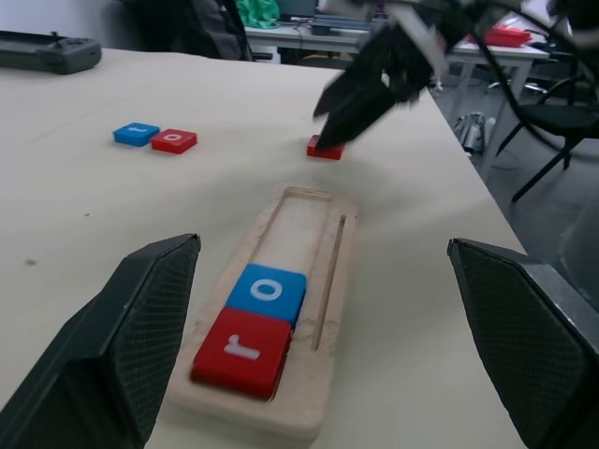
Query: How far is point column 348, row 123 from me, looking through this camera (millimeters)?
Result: 298 mm
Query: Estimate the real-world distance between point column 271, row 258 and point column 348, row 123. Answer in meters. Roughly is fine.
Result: 0.14 m
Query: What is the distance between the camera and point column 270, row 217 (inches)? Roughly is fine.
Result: 10 in
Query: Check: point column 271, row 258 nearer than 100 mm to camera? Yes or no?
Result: No
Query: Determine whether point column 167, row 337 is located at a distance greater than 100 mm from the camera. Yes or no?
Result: No
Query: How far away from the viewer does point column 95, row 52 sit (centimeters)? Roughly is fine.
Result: 59 cm
